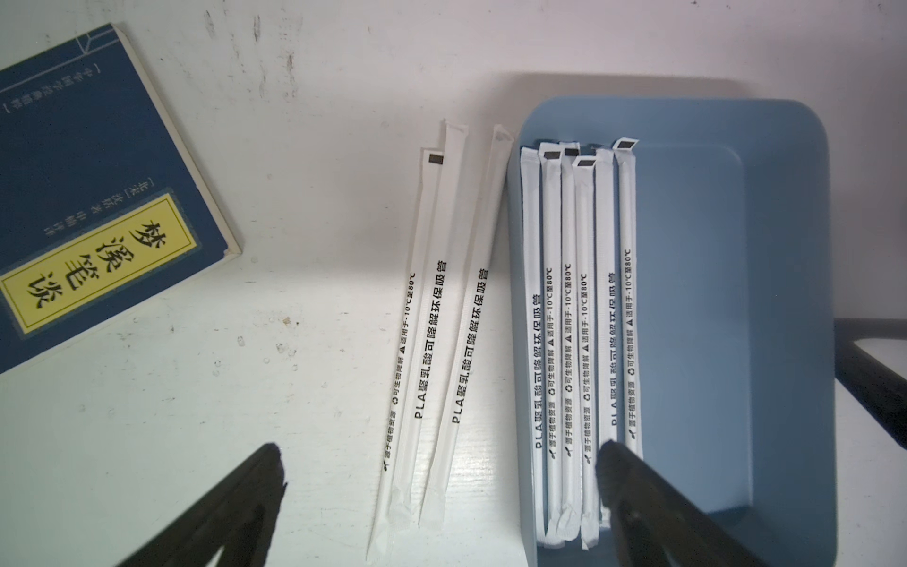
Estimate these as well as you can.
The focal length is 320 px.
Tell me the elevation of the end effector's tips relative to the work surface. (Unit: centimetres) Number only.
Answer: 10.2
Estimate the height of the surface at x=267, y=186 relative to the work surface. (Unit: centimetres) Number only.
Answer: 0.0
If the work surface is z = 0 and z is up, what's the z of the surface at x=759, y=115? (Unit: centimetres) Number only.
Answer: 2.9
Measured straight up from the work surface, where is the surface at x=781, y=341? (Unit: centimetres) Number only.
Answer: 1.7
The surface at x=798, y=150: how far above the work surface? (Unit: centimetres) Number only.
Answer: 3.0
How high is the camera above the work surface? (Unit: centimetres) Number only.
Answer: 19.6
